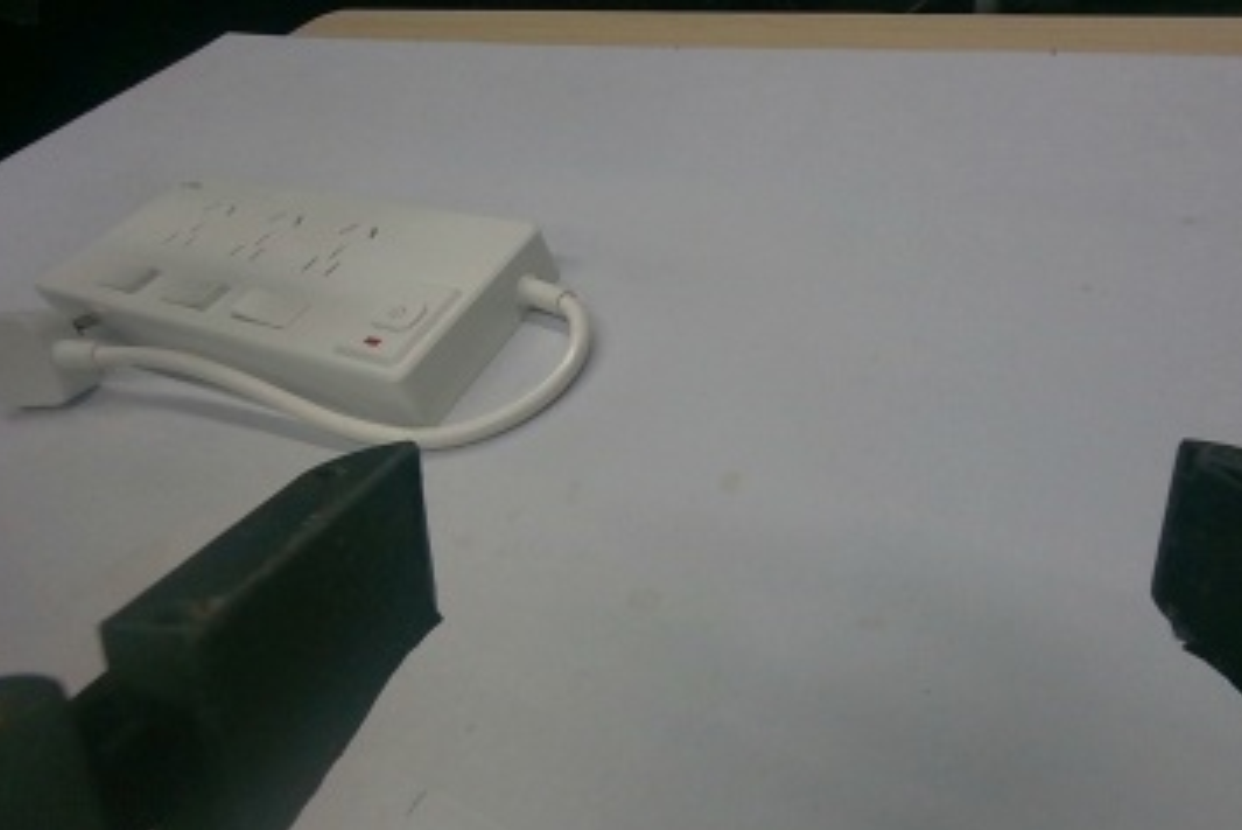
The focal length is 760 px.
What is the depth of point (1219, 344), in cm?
22.5
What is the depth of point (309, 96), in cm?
49.4
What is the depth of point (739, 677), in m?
0.179
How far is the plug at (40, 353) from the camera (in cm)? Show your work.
Physical span ≈ 3.5 cm
Endpoints: (40, 313), (40, 404)
Span in pixels = 404 - 313 = 91 px
Distance from the camera = focal length * physical span / span in pixels = 760 * 3.5 / 91 = 29.2 cm
